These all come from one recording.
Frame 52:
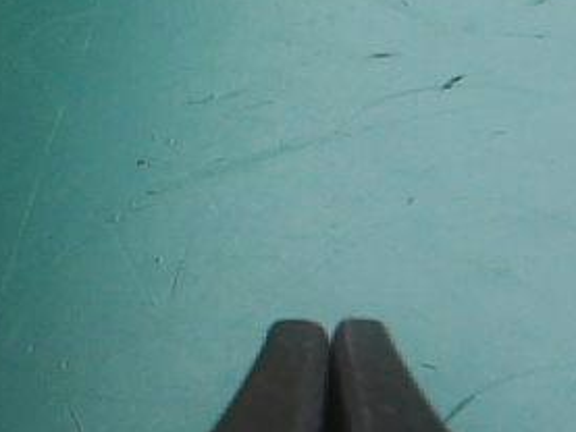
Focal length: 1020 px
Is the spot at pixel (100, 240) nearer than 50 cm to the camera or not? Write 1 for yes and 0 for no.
1
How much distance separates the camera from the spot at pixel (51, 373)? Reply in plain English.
Approximately 24.3 cm.
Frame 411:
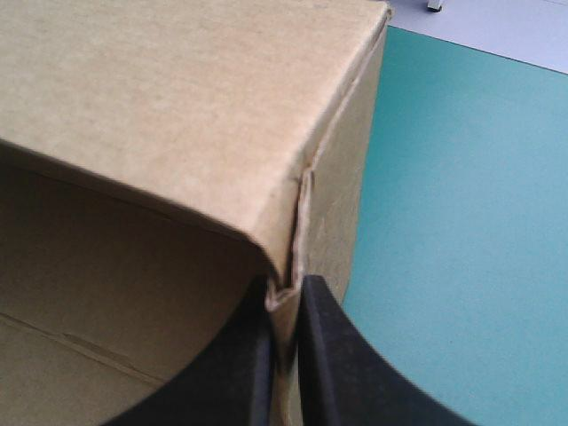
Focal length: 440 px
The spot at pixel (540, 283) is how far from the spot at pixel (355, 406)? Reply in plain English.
roughly 24.7 cm
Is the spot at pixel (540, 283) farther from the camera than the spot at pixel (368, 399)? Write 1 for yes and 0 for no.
1
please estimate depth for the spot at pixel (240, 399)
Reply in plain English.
The camera is 6.5 cm from the spot at pixel (240, 399).
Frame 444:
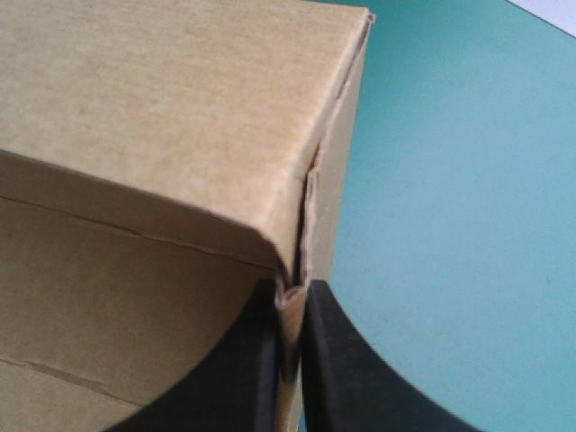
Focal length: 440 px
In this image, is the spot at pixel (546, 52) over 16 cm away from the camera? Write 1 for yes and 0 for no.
1
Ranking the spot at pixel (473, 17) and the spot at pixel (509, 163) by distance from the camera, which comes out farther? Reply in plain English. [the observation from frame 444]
Farther: the spot at pixel (473, 17)
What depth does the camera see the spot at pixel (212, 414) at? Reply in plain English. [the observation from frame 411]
It's 6.1 cm away.
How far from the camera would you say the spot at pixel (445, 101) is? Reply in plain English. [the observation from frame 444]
Close to 37.2 cm.
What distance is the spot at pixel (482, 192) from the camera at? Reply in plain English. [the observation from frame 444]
34.0 cm.
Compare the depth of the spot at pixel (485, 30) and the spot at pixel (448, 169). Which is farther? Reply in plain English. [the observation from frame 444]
The spot at pixel (485, 30) is further away.
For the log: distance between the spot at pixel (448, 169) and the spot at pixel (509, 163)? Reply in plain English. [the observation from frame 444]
Roughly 4.9 cm in a straight line.
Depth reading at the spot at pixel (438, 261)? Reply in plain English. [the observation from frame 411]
Maybe 27.6 cm.
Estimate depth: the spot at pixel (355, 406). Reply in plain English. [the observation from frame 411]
Estimated at 6.4 cm.
